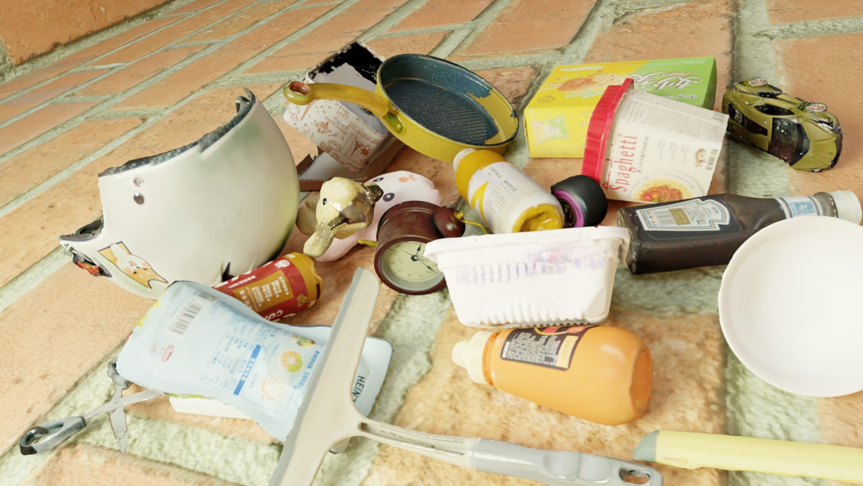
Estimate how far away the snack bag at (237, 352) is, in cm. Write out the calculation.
Edges: (134, 330), (374, 402)
True size: about 19.8 cm
Apparent size = sqrt((374 - 134)^2 + (402 - 330)^2) = 251 px
Focal length: about 620 px
Distance from the camera = focal length * true size / apparent size = 620 * 19.8 / 251 = 48.9 cm
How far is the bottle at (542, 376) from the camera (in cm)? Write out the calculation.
Edges: (455, 344), (648, 403)
True size: about 14.8 cm
Apparent size = sqrt((648 - 455)^2 + (403 - 344)^2) = 202 px
Distance from the camera = focal length * true size / apparent size = 620 * 14.8 / 202 = 45.4 cm
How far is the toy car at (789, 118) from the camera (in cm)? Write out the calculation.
Edges: (722, 98), (841, 150)
True size: about 13.9 cm
Apparent size = sqrt((841 - 722)^2 + (150 - 98)^2) = 130 px
Distance from the camera = focal length * true size / apparent size = 620 * 13.9 / 130 = 66.3 cm
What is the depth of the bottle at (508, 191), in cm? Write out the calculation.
Edges: (459, 152), (559, 228)
True size: about 13.6 cm
Apparent size = sqrt((559 - 459)^2 + (228 - 152)^2) = 126 px
Distance from the camera = focal length * true size / apparent size = 620 * 13.6 / 126 = 66.9 cm
